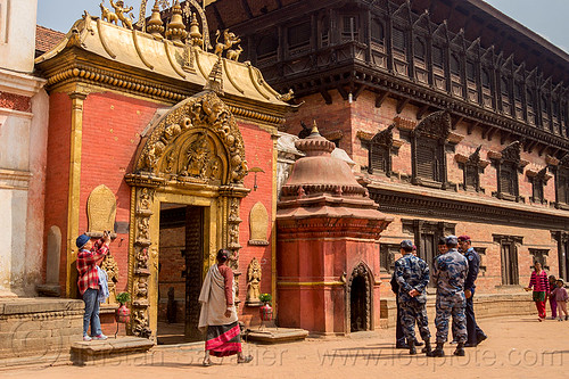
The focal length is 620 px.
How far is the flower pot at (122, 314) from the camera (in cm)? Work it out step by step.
Endpoints: (122, 304), (122, 323)
Physical size: about 32.4 cm
Size in pixels = 323 - 304 = 19 px
Depth = focal length * physical size / size in pixels = 620 * 32.4 / 19 = 1057.3 cm
